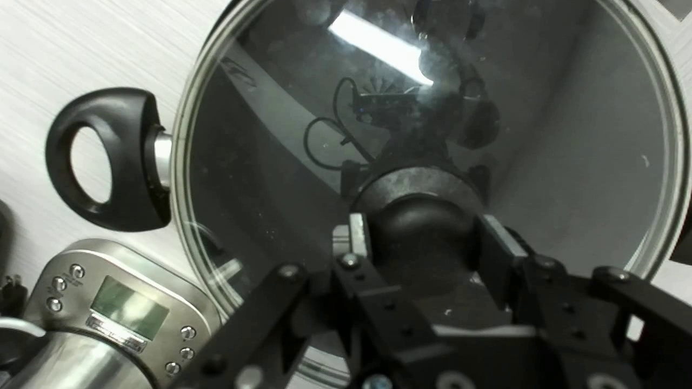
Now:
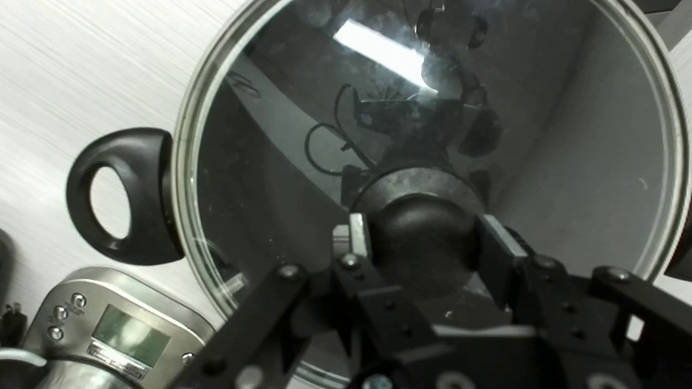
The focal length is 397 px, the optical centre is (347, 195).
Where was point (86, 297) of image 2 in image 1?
[84, 268]
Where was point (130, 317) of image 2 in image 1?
[130, 291]
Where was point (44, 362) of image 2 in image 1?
[43, 333]
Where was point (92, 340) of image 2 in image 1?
[91, 312]
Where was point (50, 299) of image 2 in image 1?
[48, 269]
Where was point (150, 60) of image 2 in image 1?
[146, 22]
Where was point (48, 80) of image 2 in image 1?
[43, 44]
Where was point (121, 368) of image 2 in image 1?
[120, 341]
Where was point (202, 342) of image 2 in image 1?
[202, 318]
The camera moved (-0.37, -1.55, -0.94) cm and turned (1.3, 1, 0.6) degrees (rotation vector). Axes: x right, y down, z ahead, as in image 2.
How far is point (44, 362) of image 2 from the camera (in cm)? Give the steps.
Match in image 1: (43, 333)
Lens distortion: small
With the camera's turn undone = (43, 333) rotated by (-1.3, -1, -0.6) degrees = (31, 348)
Disparity in y = 348 − 362 = -14 px
Pixels from centre = 348 − 195 = 153 px
Depth = (focal length × move down − pixels from centre × move ahead) / disparity = (397 × (-1.55) − 153 × (-0.94)) / (-14) = (-615.35 − (-143.82)) / (-14) = -471.53 / (-14) = 33.7 cm
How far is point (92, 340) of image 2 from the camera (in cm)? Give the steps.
Match in image 1: (91, 312)
Lens distortion: small
With the camera's turn undone = (91, 312) rotated by (-1.3, -1, -0.6) degrees = (81, 326)
Disparity in y = 326 − 340 = -14 px
Pixels from centre = 326 − 195 = 131 px
Depth = (focal length × move down − pixels from centre × move ahead) / disparity = (397 × (-1.55) − 131 × (-0.94)) / (-14) = (-615.35 − (-123.14)) / (-14) = -492.21 / (-14) = 35.2 cm
